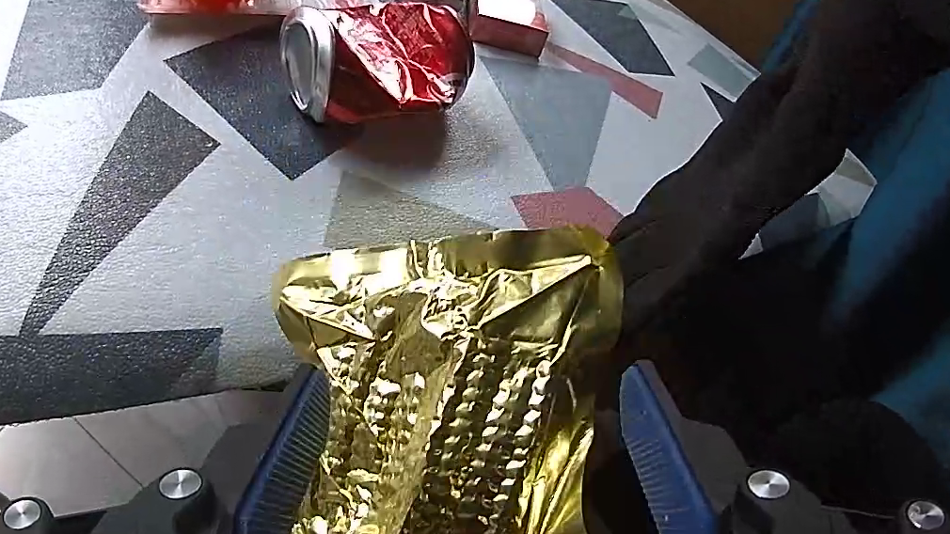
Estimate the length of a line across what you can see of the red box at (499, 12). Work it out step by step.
Real size ≈ 6.2 cm
Edges: (468, 4), (547, 24)
Apparent size = √((547 - 468)² + (24 - 4)²) = 81 px
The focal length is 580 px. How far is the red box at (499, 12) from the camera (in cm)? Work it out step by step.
Distance from the camera = focal length × real size / apparent size = 580 × 6.2 / 81 = 44.4 cm
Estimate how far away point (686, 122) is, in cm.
43.4
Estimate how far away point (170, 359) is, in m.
0.192
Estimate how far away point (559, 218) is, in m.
0.306
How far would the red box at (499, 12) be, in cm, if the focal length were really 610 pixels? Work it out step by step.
Distance from the camera = focal length × real size / apparent size = 610 × 6.2 / 81 = 46.7 cm
